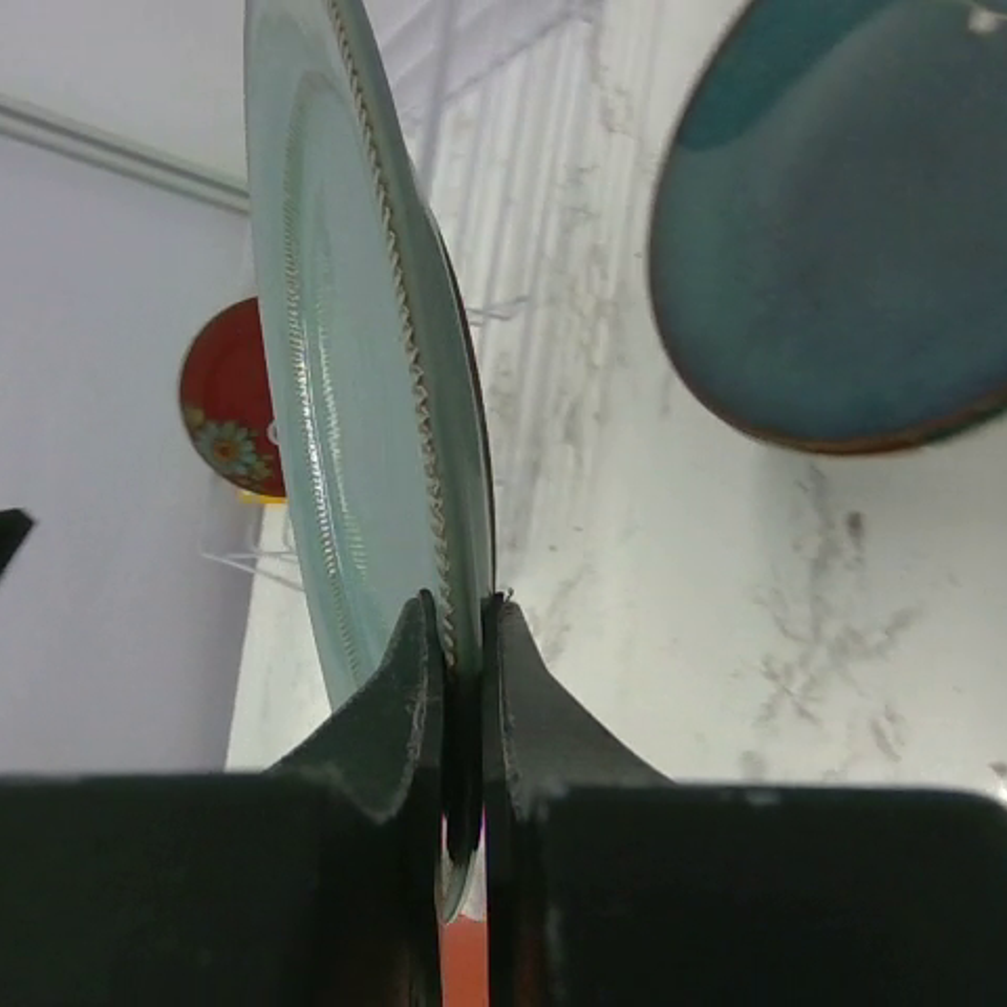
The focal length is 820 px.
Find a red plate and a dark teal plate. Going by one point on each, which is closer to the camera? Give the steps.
Red plate: pixel (223, 376), depth ≈ 63.5 cm
Dark teal plate: pixel (905, 221), depth ≈ 29.2 cm
Compare the depths: 29.2 < 63.5
Answer: dark teal plate
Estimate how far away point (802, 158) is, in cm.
33.1
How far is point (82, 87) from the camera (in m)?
0.73
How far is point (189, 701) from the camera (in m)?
0.92
